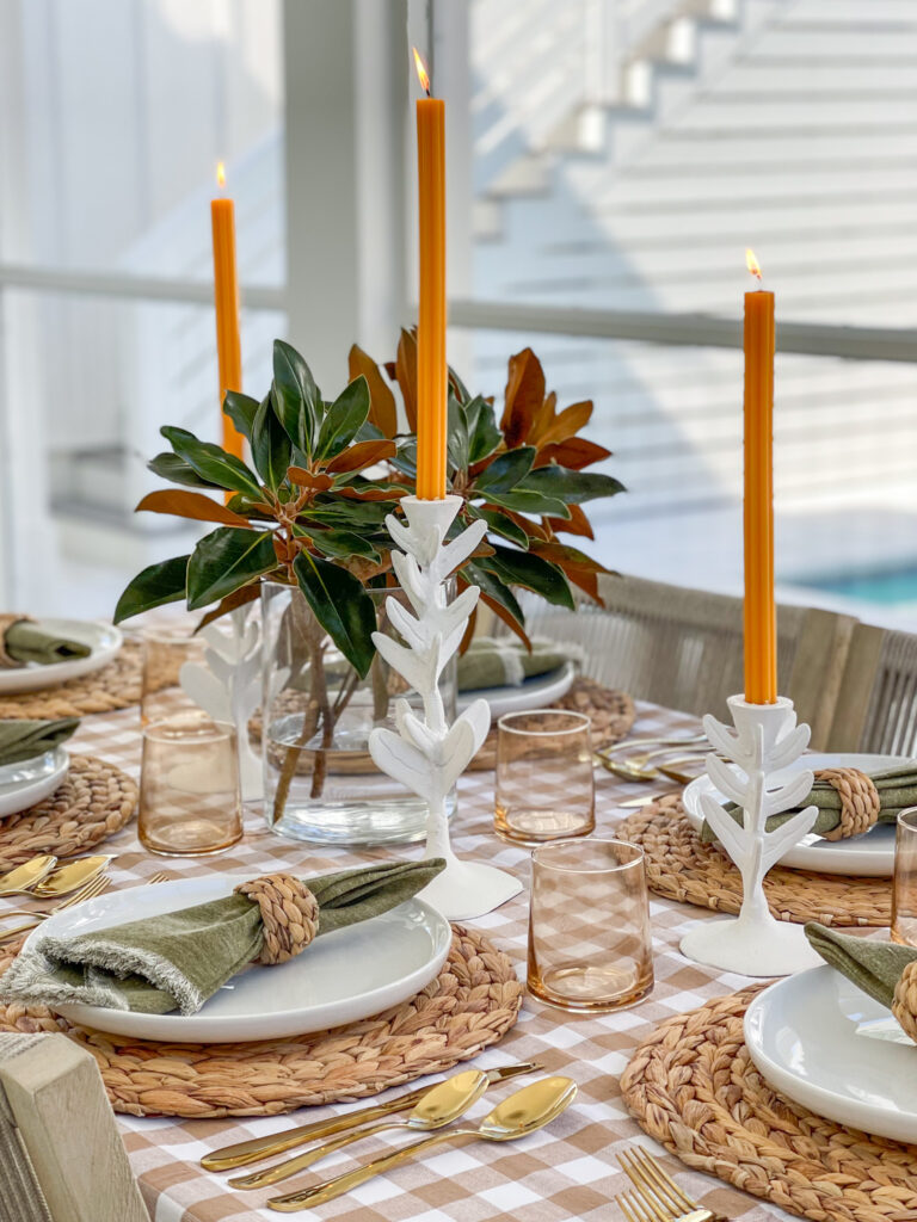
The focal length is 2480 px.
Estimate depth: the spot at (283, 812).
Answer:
It's roughly 1.94 meters from the lens.
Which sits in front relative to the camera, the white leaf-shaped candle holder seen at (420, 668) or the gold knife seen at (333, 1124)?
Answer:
It's the gold knife.
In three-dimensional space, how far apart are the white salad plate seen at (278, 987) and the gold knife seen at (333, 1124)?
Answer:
Somewhere around 0.18 meters.
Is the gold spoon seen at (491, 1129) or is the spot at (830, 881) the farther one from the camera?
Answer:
The spot at (830, 881) is more distant.
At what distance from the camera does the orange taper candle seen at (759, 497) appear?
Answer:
I'd estimate 1.65 meters.
